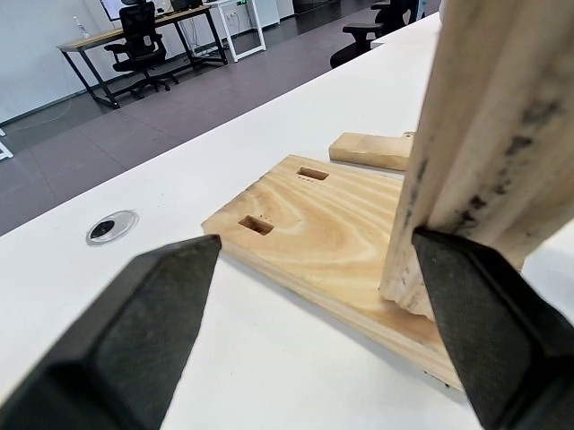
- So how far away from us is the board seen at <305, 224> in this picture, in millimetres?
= 218
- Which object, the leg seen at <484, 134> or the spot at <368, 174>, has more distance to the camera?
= spot at <368, 174>
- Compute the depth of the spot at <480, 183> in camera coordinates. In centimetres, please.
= 7
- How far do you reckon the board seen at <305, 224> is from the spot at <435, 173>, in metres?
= 0.14
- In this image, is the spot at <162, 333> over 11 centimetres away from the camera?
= Nope.
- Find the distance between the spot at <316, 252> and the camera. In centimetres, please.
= 20
